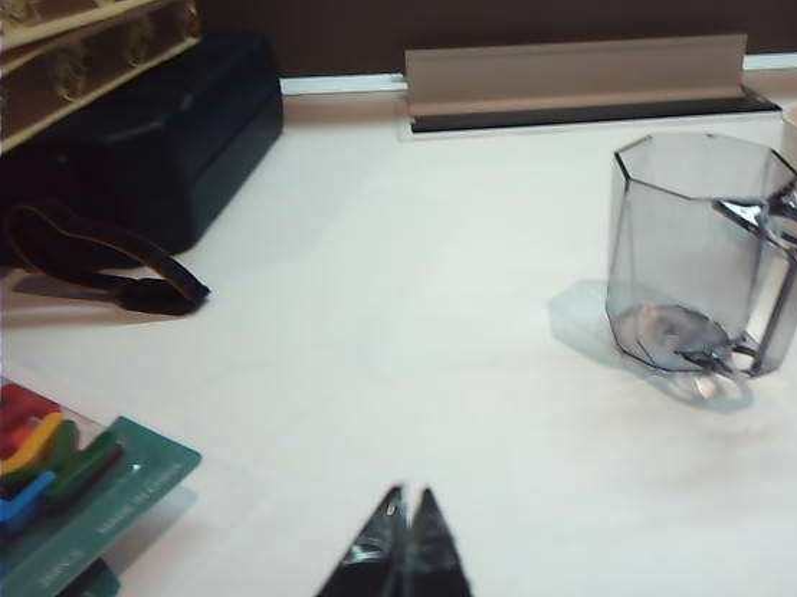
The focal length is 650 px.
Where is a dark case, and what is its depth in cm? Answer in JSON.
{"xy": [154, 157], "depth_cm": 39.7}
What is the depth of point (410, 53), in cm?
66.6
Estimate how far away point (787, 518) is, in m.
0.257
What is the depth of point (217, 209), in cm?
47.3
